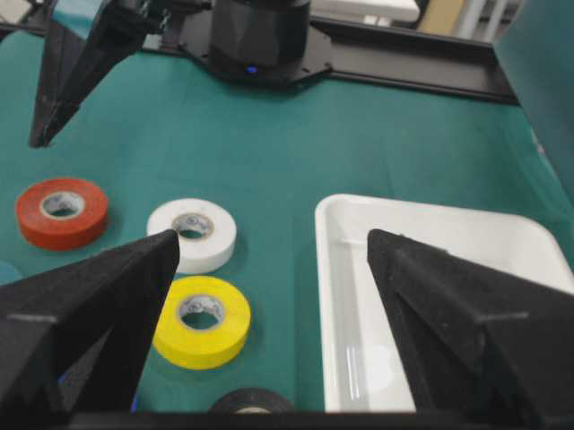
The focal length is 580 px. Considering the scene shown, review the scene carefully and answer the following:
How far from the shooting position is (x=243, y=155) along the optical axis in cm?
61.1

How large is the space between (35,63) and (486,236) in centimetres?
53.6

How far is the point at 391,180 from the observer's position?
0.621m

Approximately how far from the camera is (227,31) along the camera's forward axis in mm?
697

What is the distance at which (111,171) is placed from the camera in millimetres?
556

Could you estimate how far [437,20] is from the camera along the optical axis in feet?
8.997

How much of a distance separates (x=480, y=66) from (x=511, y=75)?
7.0 cm

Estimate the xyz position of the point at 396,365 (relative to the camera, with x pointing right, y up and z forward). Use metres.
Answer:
(0.086, -0.108, 0.442)

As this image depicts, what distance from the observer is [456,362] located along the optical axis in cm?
12.0

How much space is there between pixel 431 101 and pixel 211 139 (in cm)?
32.0

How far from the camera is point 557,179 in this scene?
677 millimetres

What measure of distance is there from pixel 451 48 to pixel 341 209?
1.568 ft

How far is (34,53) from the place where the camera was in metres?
0.695

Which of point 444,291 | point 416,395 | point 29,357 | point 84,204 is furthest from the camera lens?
point 84,204

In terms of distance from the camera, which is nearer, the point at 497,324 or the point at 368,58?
the point at 497,324

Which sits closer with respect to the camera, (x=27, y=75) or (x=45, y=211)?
(x=45, y=211)

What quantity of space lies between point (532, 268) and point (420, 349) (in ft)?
1.481

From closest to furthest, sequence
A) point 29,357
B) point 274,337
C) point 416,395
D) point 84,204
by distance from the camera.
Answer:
point 29,357, point 416,395, point 274,337, point 84,204

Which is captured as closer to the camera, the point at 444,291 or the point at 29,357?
the point at 29,357

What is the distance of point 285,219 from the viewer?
1.790 ft

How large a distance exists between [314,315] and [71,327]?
14.98 inches

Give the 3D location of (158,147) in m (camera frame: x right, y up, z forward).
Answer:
(-0.128, 0.077, 0.596)

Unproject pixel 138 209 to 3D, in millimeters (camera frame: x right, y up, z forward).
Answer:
(-130, 12, 524)
